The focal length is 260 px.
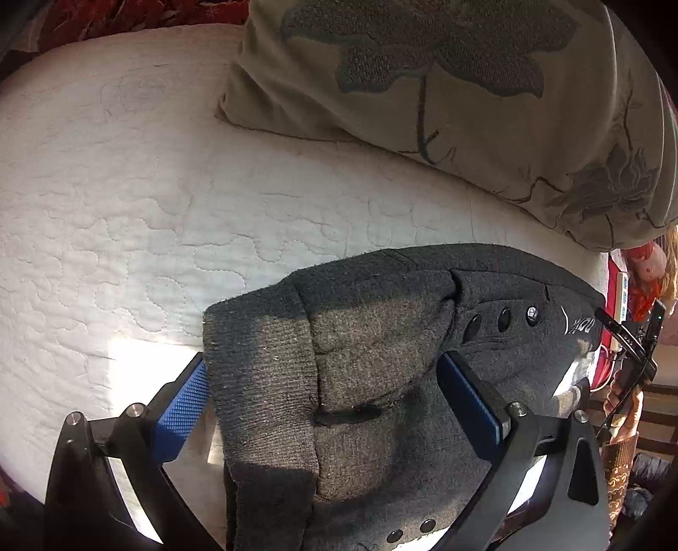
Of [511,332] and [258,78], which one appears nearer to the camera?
[258,78]

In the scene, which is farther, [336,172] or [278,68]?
[336,172]

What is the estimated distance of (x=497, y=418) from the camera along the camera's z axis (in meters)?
0.061

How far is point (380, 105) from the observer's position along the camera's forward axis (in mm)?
115

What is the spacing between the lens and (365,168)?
152 mm

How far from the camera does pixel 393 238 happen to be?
0.154 metres

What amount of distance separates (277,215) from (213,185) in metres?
0.041

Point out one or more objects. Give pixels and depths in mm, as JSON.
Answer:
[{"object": "pants", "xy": [373, 365], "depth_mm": 103}, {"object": "big olive pillow", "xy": [487, 106], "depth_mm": 108}]

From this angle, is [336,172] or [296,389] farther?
[336,172]

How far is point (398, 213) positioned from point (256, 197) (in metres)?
0.086

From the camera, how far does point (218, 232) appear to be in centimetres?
12.8

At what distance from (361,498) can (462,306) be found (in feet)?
0.387

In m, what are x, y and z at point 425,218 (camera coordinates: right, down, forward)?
(0.065, -0.039, 0.161)

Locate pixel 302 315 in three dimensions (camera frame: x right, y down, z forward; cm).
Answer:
(-0.9, 1.4, 9.5)

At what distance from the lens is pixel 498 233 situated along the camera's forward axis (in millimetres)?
183

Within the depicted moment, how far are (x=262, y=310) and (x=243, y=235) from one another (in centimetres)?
5.5

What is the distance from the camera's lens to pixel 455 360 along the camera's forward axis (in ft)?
0.328

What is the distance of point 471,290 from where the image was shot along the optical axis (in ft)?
0.421
